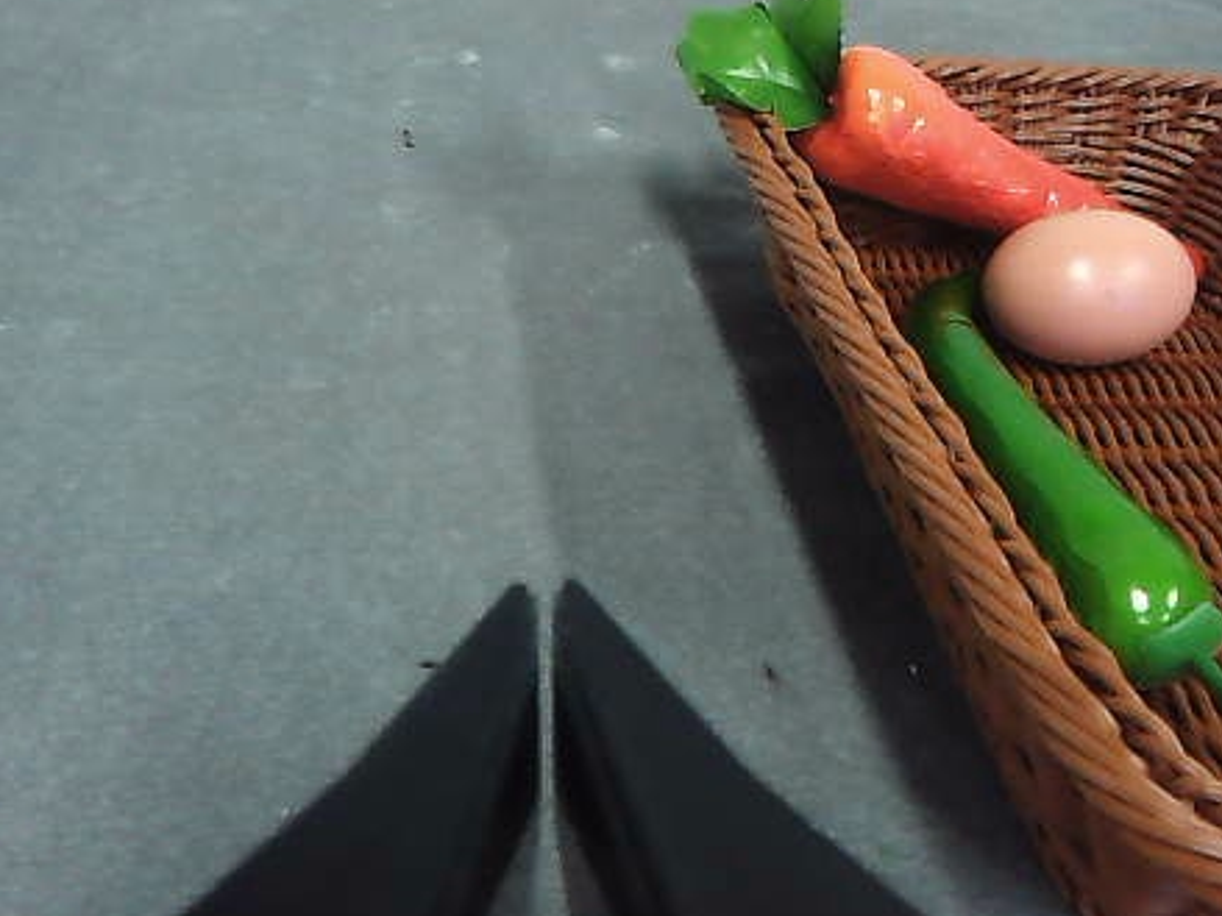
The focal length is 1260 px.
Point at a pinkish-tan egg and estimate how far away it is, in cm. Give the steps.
Pixel: (1086, 285)
Edge pixels: (984, 286), (1195, 286)
Apparent size = 1195 - 984 = 211 px
Real size ≈ 5.6 cm
Distance from the camera = focal length · real size / apparent size = 1260 · 5.6 / 211 = 33.4 cm
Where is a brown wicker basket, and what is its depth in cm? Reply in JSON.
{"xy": [1209, 839], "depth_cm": 17.6}
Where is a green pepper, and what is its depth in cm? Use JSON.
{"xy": [1134, 583], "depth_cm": 25.1}
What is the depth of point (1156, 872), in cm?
18.2
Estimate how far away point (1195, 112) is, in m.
0.427
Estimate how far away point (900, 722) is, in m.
0.272
